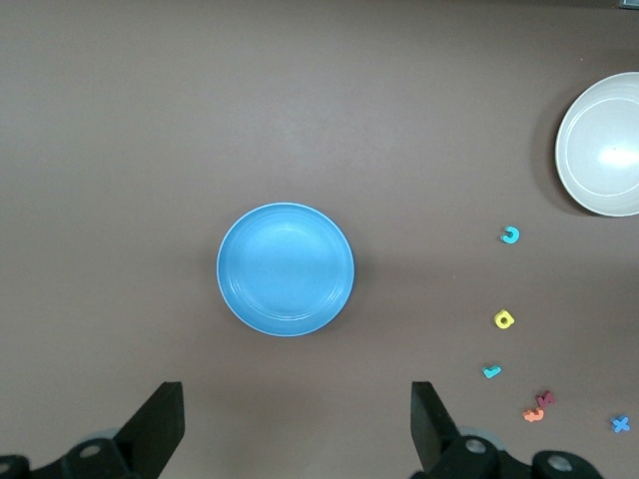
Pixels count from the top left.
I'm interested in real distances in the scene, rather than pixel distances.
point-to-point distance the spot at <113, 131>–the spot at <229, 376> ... 405 mm
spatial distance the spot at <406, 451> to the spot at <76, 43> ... 790 mm
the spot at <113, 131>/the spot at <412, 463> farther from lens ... the spot at <412, 463>
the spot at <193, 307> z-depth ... 590 mm
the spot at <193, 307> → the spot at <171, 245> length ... 100 mm
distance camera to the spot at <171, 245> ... 575 mm
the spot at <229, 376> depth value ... 607 mm
